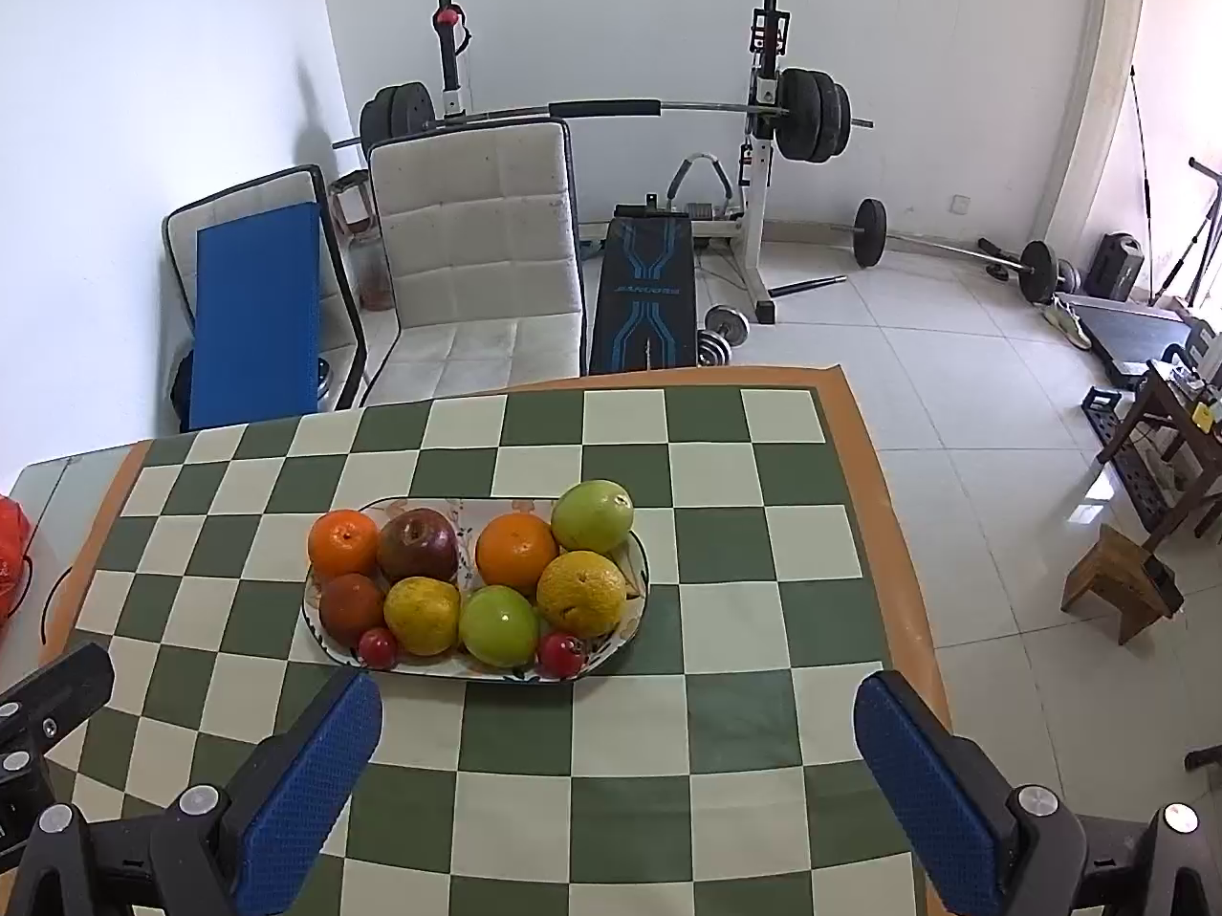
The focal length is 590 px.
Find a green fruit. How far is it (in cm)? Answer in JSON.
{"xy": [596, 515], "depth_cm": 41.7}
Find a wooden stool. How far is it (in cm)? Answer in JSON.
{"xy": [1110, 572], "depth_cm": 102.6}
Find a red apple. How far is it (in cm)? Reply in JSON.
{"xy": [563, 658], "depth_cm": 38.1}
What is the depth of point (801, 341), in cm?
180.2
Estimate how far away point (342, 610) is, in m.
0.386
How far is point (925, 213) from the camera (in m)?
2.080
